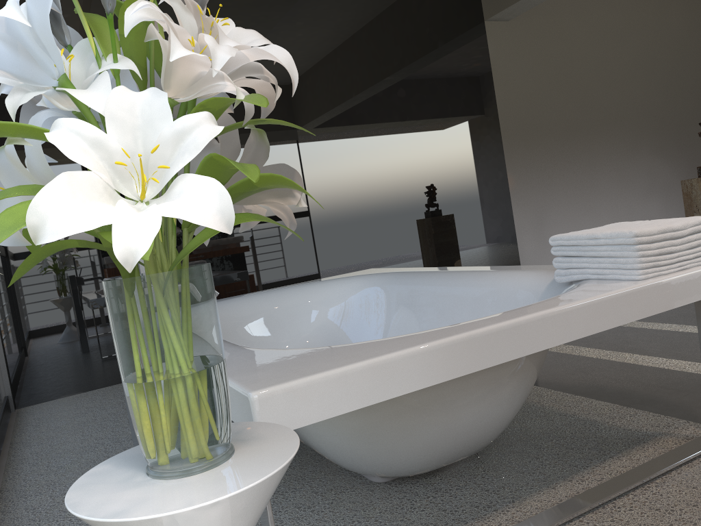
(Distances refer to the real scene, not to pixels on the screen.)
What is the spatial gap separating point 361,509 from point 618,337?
1.89 metres

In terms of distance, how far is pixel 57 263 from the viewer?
3723 millimetres

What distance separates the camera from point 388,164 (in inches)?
189

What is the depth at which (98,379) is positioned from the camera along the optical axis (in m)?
3.81

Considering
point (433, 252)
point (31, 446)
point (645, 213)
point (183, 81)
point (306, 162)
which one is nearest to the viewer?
point (183, 81)

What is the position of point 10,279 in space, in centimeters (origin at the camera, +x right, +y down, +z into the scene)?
(-202, 13, 361)

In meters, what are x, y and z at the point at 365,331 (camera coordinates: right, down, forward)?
(0.07, 0.35, 2.87)

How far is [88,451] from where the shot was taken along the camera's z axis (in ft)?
8.38

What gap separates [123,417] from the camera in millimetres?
3013

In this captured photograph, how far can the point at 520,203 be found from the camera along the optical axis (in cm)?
539

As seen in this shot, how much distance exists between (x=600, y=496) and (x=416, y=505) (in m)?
0.46

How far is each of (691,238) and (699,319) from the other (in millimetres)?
256

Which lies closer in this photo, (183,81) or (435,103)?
(183,81)

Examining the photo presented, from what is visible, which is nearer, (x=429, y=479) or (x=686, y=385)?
(x=429, y=479)

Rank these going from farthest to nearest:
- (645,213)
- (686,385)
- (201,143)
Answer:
(645,213) → (686,385) → (201,143)

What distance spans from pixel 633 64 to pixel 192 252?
15.7 feet

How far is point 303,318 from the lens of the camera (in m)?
2.94

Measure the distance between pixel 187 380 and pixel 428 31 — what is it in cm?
477

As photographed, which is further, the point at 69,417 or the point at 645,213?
the point at 645,213

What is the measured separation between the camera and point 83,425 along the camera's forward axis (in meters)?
2.98

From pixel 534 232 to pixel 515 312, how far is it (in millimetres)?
4289

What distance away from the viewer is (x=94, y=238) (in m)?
3.82

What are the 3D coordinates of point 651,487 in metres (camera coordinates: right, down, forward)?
(0.74, 0.57, 1.50)
